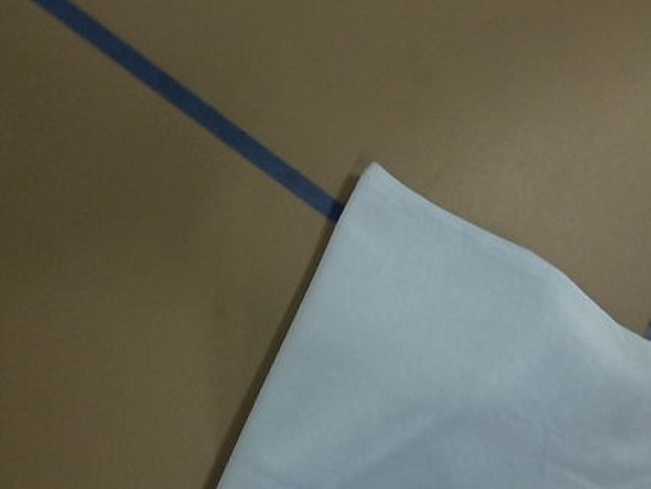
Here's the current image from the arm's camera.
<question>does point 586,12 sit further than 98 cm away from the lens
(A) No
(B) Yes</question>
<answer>(A)</answer>
